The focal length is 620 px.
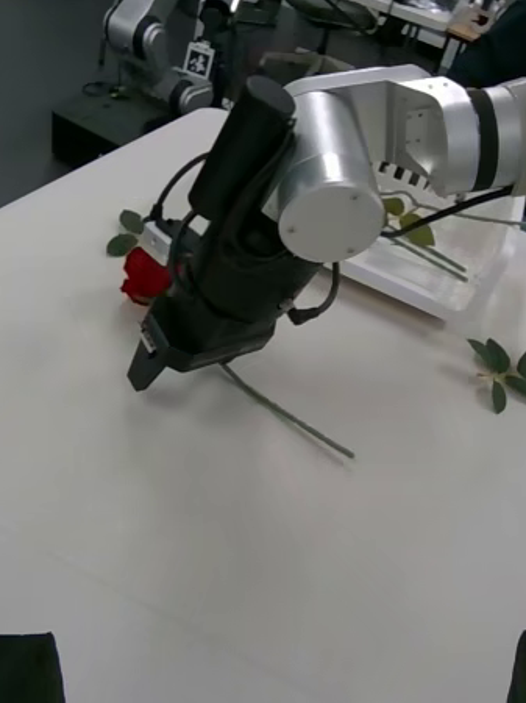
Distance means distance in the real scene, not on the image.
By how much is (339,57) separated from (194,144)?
3.44m

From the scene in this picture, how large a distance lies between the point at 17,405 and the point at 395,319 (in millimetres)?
445

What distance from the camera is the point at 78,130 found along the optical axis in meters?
2.26

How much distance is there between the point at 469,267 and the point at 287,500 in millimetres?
510

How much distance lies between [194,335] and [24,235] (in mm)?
342

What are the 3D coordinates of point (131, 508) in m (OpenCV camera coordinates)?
(-0.101, 0.122, 0.479)

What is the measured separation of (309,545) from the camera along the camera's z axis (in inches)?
19.16

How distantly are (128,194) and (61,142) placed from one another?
1.70m

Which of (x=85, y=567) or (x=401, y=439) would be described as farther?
(x=401, y=439)

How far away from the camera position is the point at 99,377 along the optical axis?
1.886 ft

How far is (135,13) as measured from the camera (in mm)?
1974

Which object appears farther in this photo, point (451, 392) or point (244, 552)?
point (451, 392)

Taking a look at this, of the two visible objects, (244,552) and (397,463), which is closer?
(244,552)

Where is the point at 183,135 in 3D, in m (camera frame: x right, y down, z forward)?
(-0.132, -0.361, 1.022)

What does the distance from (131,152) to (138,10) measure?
4.348 ft

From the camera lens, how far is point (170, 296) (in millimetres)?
489

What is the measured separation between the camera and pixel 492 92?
0.40 meters

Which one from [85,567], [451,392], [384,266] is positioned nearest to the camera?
[85,567]

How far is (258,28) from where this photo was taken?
4340 mm

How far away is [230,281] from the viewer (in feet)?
1.43

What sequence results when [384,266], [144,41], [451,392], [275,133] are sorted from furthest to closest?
[144,41], [384,266], [451,392], [275,133]

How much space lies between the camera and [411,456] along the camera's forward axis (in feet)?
1.92

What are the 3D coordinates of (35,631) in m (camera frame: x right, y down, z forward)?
(-0.146, 0.180, 0.397)
